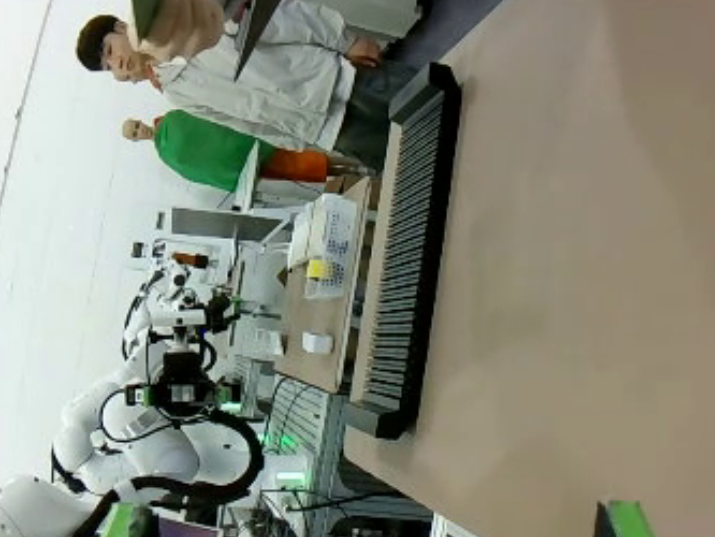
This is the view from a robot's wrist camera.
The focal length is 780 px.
<question>What's the distance to pixel (24, 80) from the camera position? A rough figure will do. Say it as you would aloud.</question>
<answer>Five hundred thirty-nine centimetres</answer>
<question>Distance of pixel (22, 503) from the lens? A rough figure will do. Say it as you would aloud.</question>
<answer>Ninety-nine centimetres</answer>
<question>What distance separates pixel (71, 512) from the camera? A rough figure will do. Say it as you would aloud.</question>
<answer>One hundred four centimetres</answer>
<question>Find which of pixel (501, 170) and pixel (400, 314) lies farther from the camera.</question>
<answer>Pixel (400, 314)</answer>
<question>Which is the closer of the two, pixel (256, 396) or pixel (363, 346)?</question>
<answer>Pixel (363, 346)</answer>
<question>Using depth, how far is pixel (24, 80) from pixel (501, 170)? A rough figure will do. Say it as you would aloud.</question>
<answer>Five hundred forty-seven centimetres</answer>
<question>What distance separates pixel (363, 346) from pixel (400, 314)? A rough figure will do. Say it as you would aloud.</question>
<answer>Twenty-four centimetres</answer>
